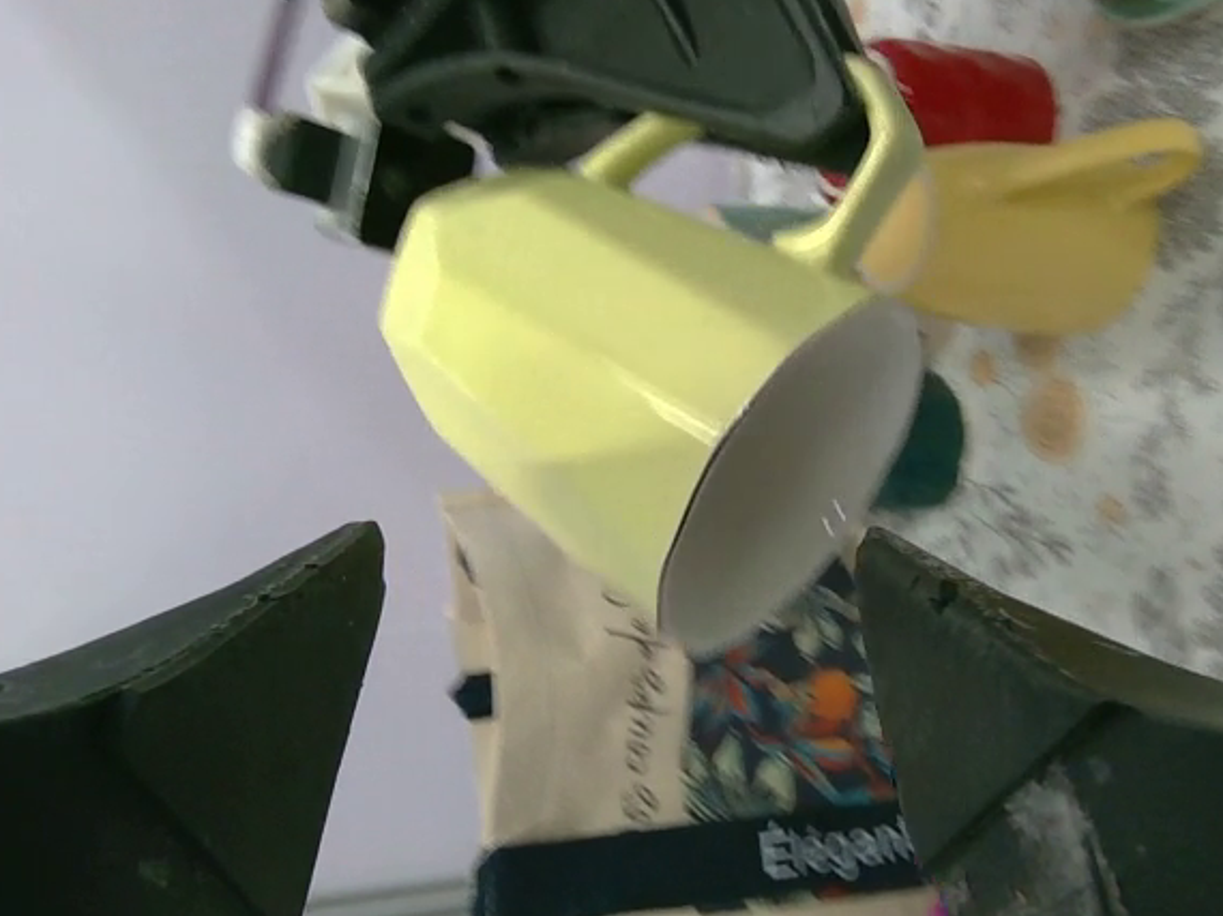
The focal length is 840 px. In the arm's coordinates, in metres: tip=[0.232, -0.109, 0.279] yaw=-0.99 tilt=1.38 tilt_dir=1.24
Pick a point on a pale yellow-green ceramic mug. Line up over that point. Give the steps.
Pale yellow-green ceramic mug: at (687, 393)
Going straight down, the gripper lands at: (634, 551)
Offset right in the image ≈ 0.012 m
Offset up in the image ≈ 0.028 m
Image right, in the arm's axes = (cos(yaw), sin(yaw)) = (cos(-0.99), sin(-0.99)) = (0.549, -0.836)
Image up, in the arm's axes = (-sin(yaw), cos(yaw)) = (0.836, 0.549)
Move = offset right × image right + offset up × image up = 0.012 × (0.549, -0.836) + 0.028 × (0.836, 0.549) = (0.030, 0.005) m
New position = tip + move = (0.232, -0.109) + (0.030, 0.005) = (0.262, -0.104) m
Length of the move = √(0.030² + 0.005²) = 0.030 m
Lined up to begin with (within 0.02 m)? 0.030 ≥ 0.02, so no
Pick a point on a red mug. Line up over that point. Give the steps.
Red mug: at (962, 93)
Going straight down, the gripper lands at: (634, 551)
Offset right in the image ≈ -0.168 m (measured parallel to the ground, though from here the point appears right of the landing spot)
Offset up in the image ≈ 0.185 m
Image right, in the arm's axes = (cos(yaw), sin(yaw)) = (cos(-0.99), sin(-0.99)) = (0.549, -0.836)
Image up, in the arm's axes = (-sin(yaw), cos(yaw)) = (0.836, 0.549)
Move = offset right × image right + offset up × image up = -0.168 × (0.549, -0.836) + 0.185 × (0.836, 0.549) = (0.062, 0.242) m
New position = tip + move = (0.232, -0.109) + (0.062, 0.242) = (0.294, 0.133) m
Length of the move = √(0.062² + 0.242²) = 0.250 m
Lined up to begin with (within 0.02 m)? 0.250 ≥ 0.02, so no
